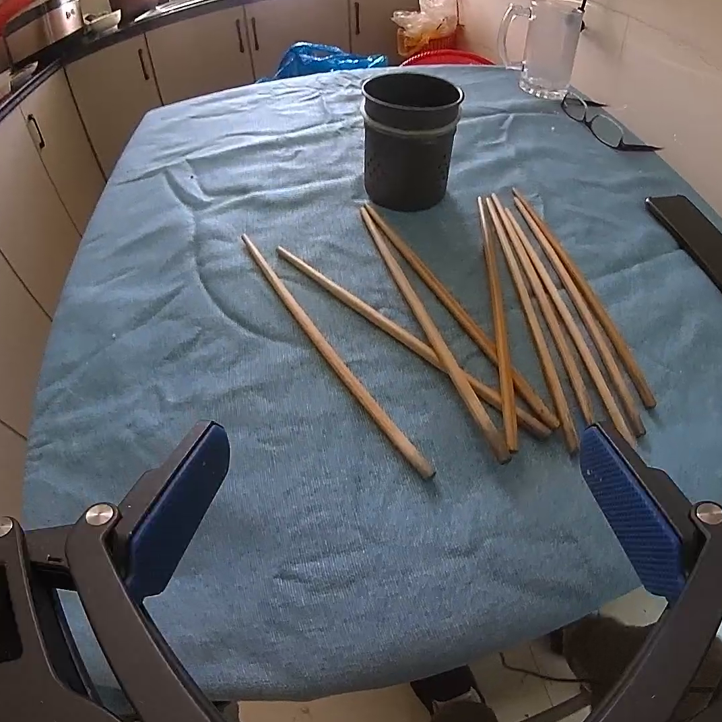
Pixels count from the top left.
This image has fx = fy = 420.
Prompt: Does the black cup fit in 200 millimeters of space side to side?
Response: yep

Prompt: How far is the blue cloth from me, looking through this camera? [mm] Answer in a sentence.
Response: Along the camera's viewing axis, the blue cloth is 183 millimeters out.

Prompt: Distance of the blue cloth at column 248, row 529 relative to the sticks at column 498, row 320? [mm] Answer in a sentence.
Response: The estimated distance from the blue cloth to the sticks is 197 millimeters.

